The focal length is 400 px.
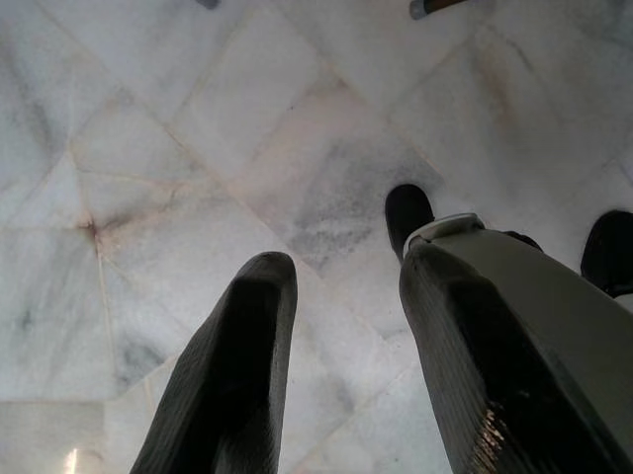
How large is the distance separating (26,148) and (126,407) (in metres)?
0.50

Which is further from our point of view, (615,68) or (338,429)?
(338,429)

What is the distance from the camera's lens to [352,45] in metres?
0.62

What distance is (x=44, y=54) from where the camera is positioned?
2.240ft

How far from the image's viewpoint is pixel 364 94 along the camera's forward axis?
63.0cm

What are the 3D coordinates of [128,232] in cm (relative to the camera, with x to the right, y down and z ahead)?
(-33.7, -0.5, 69.2)

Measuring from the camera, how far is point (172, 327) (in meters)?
0.70

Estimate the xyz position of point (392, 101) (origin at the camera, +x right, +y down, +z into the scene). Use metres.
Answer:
(0.111, -0.212, 0.626)

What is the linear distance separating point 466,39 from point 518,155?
196 mm

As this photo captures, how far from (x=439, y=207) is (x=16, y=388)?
0.85m

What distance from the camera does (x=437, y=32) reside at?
1.998ft

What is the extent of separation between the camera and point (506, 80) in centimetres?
60.5

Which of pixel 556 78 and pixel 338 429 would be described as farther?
pixel 338 429

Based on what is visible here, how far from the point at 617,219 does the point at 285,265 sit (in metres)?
0.69

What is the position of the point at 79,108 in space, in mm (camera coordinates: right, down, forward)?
(-418, -220, 683)

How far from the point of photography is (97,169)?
0.69 m

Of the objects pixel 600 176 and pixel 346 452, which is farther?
pixel 346 452

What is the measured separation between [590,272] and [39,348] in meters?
0.96

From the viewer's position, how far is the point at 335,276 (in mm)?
664

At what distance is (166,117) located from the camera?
2.185 feet

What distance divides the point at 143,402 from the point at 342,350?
1.246 ft
